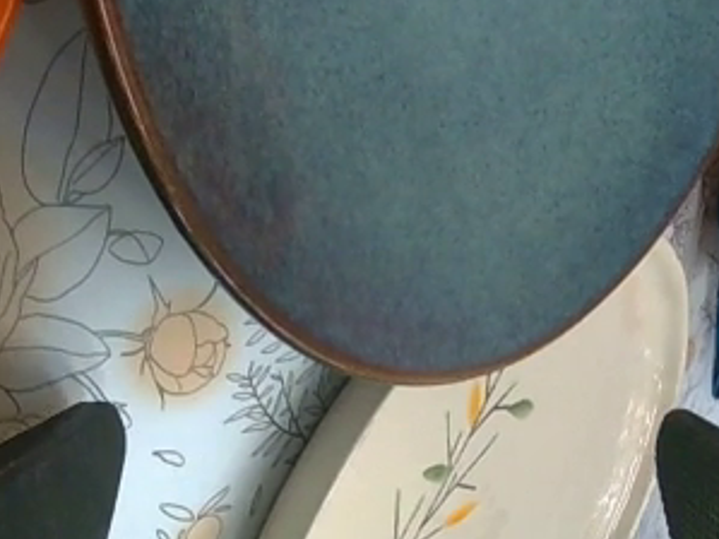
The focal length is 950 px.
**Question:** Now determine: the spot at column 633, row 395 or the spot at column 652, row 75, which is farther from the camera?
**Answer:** The spot at column 633, row 395

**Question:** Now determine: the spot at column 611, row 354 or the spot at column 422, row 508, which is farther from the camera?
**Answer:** The spot at column 611, row 354

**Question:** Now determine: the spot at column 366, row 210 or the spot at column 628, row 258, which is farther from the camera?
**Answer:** The spot at column 628, row 258

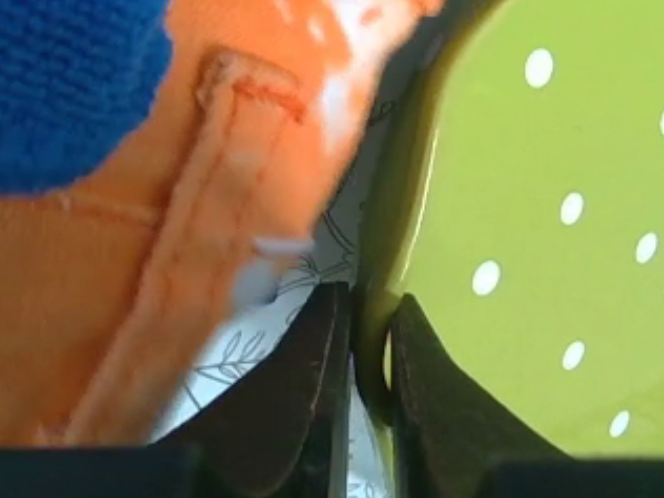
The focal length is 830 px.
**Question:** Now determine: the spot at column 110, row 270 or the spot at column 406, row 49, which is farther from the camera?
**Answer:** The spot at column 406, row 49

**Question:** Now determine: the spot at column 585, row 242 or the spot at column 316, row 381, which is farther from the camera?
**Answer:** The spot at column 585, row 242

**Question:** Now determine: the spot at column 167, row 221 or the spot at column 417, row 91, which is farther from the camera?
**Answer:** The spot at column 417, row 91

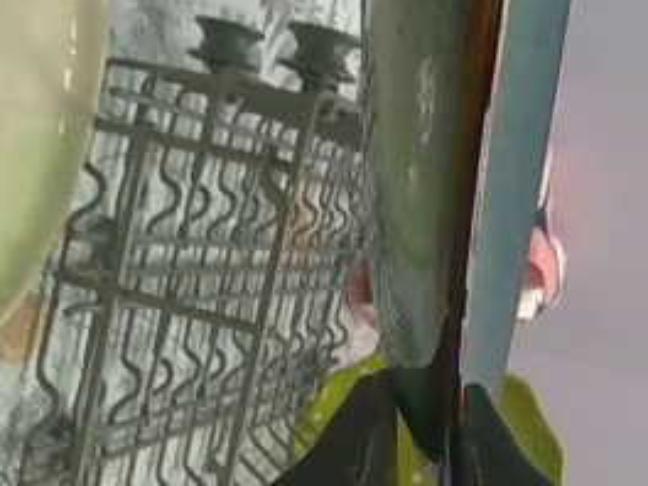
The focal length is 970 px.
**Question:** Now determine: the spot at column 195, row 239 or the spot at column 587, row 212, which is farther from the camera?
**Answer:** The spot at column 587, row 212

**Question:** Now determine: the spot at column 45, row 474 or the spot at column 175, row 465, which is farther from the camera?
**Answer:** The spot at column 175, row 465

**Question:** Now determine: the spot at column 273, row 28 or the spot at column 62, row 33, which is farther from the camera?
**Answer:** The spot at column 273, row 28

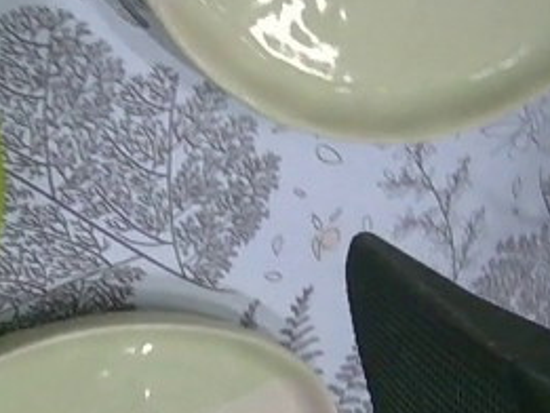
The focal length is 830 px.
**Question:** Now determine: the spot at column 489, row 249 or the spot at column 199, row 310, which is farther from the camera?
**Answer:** The spot at column 489, row 249

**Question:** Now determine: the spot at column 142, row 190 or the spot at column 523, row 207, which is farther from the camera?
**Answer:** The spot at column 523, row 207

